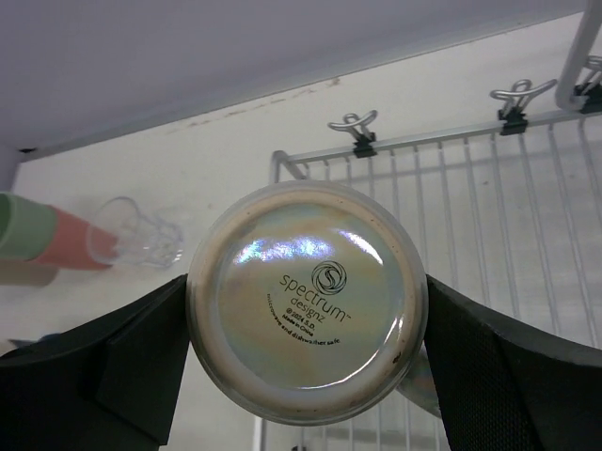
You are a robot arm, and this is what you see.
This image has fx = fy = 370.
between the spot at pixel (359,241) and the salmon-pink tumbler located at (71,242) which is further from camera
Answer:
salmon-pink tumbler located at (71,242)
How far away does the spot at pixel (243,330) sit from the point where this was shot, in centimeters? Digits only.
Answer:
12.0
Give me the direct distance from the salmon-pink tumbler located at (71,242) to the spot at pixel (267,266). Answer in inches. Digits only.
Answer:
17.8
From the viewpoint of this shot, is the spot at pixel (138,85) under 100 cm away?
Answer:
yes
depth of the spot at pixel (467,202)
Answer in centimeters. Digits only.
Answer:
38.2
